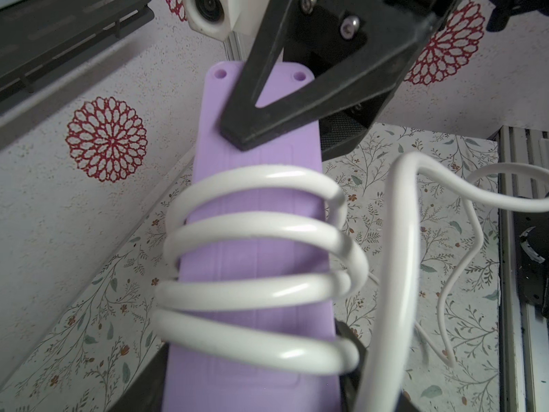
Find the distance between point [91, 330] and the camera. It's roughly 42.9 centimeters from the lens.
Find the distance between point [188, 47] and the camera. It's roughly 56.4 centimeters from the lens.
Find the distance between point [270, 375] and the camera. It's roughly 6.2 centimeters from the lens.
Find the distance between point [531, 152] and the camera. It's roughly 50.4 centimeters from the lens.
